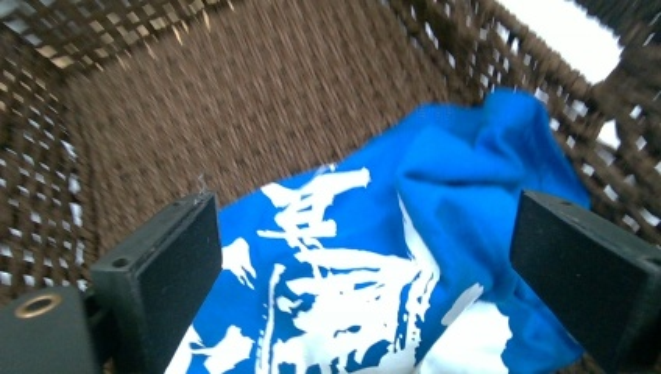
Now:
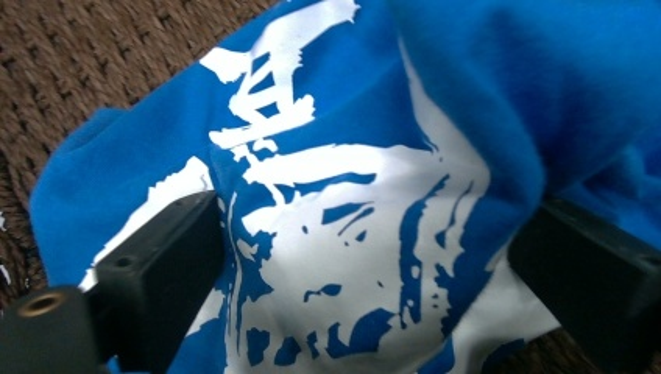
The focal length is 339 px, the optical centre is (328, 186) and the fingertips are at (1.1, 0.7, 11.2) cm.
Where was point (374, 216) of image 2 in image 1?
[384, 288]
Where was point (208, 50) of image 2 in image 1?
[266, 184]
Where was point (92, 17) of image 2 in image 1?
[190, 155]
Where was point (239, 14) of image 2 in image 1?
[289, 165]
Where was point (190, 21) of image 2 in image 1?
[257, 165]
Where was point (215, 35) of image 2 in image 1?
[272, 175]
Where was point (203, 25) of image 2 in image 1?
[264, 169]
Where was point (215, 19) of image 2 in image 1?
[273, 166]
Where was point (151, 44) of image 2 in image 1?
[227, 176]
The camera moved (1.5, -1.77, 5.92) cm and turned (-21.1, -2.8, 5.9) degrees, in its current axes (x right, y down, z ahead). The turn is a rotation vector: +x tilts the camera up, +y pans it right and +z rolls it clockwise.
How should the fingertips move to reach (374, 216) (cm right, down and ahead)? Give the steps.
In image 1: (384, 288)
Lens distortion: small
With the camera's turn undone = (384, 288) rotated by (21.1, 2.8, -5.9) degrees = (403, 154)
Shift in y = 154 − 216 = -62 px
Pixels from centre = 154 − 186 = -32 px
Depth = (focal length × move down − pixels from centre × move ahead) / shift = (339 × (-1.77) − (-32) × 5.92) / (-62) = (-600.03 − (-189.44)) / (-62) = -410.59 / (-62) = 6.6 cm
Right of the camera = (x − centre x) × depth / focal length = (374 − 328) × 6.6 / 339 = 0.9 cm
Down from the camera = (y − centre y) × depth / focal length = (216 − 186) × 6.6 / 339 = 0.6 cm
Offset = (right, down, depth) − fingertips = (0.9, 0.6, 6.6) − (1.1, 0.7, 11.2) = (-0.2, -0.1, -4.6) cm
Is that point where the fingertips would close? maybe
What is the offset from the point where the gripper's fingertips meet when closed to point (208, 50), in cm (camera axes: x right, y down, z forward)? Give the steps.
In image 1: (266, 184)
Lens distortion: small
With the camera's turn undone = (266, 184) rotated by (21.1, 2.8, -5.9) degrees = (273, 60)
Shift in x = 273 − 208 = 65 px
Pixels from centre = 273 − 328 = -55 px
Depth = (focal length × move right − pixels from centre × move ahead) / shift = (339 × 1.5 − (-55) × 5.92) / 65 = (508.5 − (-325.6)) / 65 = 834.1 / 65 = 12.8 cm
Right of the camera = (x − centre x) × depth / focal length = (208 − 328) × 12.8 / 339 = -4.5 cm
Down from the camera = (y − centre y) × depth / focal length = (50 − 186) × 12.8 / 339 = -5.1 cm
Offset = (right, down, depth) − fingertips = (-4.5, -5.1, 12.8) − (1.1, 0.7, 11.2) = (-5.6, -5.8, 1.6) cm
Is that point where the fingertips would close? no
